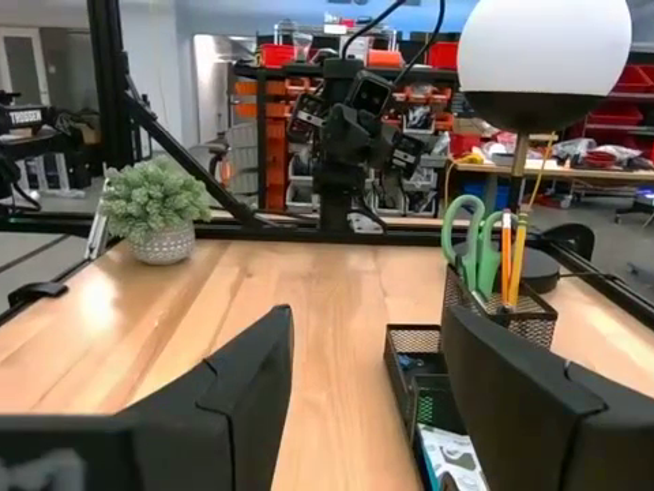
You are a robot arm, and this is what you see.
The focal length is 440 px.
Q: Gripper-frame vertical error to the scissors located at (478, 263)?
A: For the arm to point straight at the scissors located at (478, 263), its up/down shift in the end effector's frame is 9.6 cm down.
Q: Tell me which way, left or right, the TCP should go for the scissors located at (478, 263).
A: That's right.
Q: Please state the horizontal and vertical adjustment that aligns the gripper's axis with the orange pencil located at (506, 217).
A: The gripper should go 15.3 cm to the right and 5.8 cm down.
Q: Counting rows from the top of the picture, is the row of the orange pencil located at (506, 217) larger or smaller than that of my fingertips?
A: The row number is smaller for the orange pencil located at (506, 217).
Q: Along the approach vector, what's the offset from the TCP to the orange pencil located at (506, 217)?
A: Approximately 28.8 cm.
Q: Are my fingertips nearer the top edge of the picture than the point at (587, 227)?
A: No.
